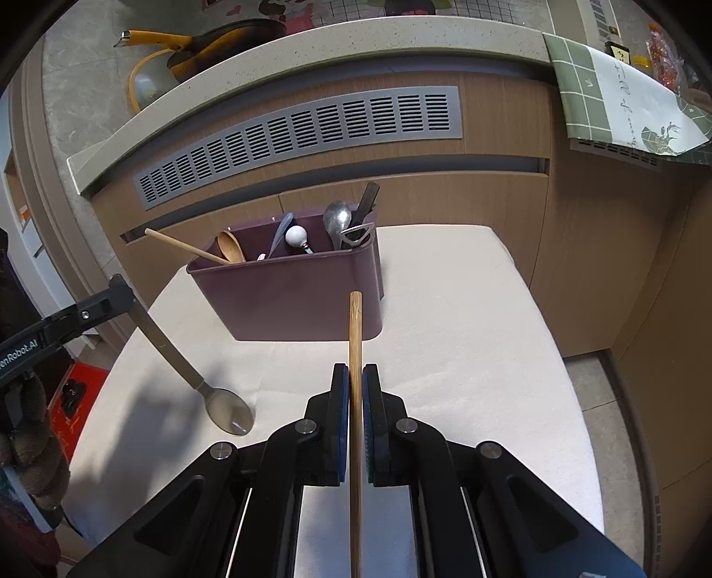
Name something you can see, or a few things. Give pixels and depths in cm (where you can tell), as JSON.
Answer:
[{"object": "green checked cloth", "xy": [623, 102]}, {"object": "metal spoon", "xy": [222, 407]}, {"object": "wooden utensil handle", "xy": [356, 338], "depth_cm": 12.9}]

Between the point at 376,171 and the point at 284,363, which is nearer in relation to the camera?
the point at 284,363

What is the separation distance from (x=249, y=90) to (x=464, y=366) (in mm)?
446

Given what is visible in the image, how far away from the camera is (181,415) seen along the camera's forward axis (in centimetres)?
22.9

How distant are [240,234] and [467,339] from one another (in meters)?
0.265

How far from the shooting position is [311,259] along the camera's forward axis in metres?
0.207

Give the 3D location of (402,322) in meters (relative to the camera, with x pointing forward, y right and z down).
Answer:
(0.277, 0.049, 0.021)

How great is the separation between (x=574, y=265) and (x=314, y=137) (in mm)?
529

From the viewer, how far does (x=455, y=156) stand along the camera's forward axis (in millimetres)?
340

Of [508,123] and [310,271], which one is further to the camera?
[508,123]

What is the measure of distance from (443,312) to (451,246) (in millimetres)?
131

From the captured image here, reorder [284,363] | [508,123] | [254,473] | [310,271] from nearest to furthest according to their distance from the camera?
1. [254,473]
2. [310,271]
3. [284,363]
4. [508,123]

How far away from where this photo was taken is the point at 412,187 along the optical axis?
37.9cm

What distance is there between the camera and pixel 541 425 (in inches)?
6.42

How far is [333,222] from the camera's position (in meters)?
0.254

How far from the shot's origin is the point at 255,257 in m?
0.297

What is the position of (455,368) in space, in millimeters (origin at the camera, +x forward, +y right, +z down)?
(224, 88, 59)

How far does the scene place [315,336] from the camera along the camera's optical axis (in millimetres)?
272
